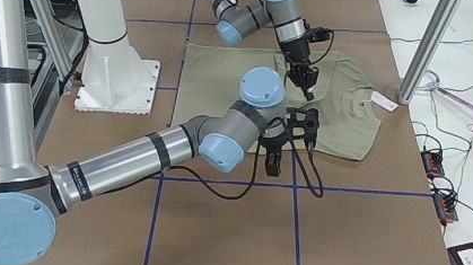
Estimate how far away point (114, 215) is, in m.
1.176
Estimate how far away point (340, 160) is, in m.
1.298
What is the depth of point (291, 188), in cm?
123.0
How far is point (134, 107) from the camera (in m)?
1.406
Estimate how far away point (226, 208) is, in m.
1.193
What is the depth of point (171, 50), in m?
1.610
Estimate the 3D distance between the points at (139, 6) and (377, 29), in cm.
99.8
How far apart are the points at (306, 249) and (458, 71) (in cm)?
115.4
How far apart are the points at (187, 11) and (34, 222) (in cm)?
143.0
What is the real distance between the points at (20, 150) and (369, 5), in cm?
169.9
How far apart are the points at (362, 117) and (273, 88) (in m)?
0.781
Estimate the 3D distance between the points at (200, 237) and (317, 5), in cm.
123.6
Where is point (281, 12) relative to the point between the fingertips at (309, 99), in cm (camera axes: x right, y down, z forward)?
-10.3, -20.4, -12.3
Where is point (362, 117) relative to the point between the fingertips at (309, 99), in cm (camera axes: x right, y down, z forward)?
21.2, 2.5, 15.7
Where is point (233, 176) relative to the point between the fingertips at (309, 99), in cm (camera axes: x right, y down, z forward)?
-22.6, 22.6, 2.4
